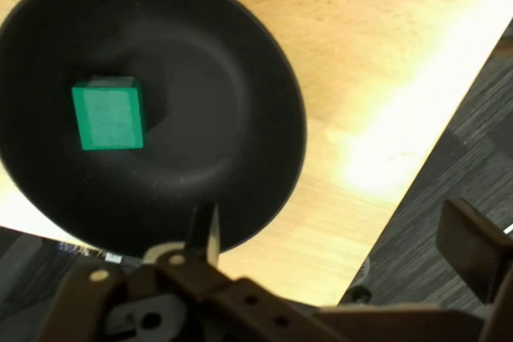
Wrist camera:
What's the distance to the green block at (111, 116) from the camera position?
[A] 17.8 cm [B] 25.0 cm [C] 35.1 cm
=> B
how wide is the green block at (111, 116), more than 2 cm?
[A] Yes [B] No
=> A
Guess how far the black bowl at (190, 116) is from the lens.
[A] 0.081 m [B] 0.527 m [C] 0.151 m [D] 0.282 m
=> D
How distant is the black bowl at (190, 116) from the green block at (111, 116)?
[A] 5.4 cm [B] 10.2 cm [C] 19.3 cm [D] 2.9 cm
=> A
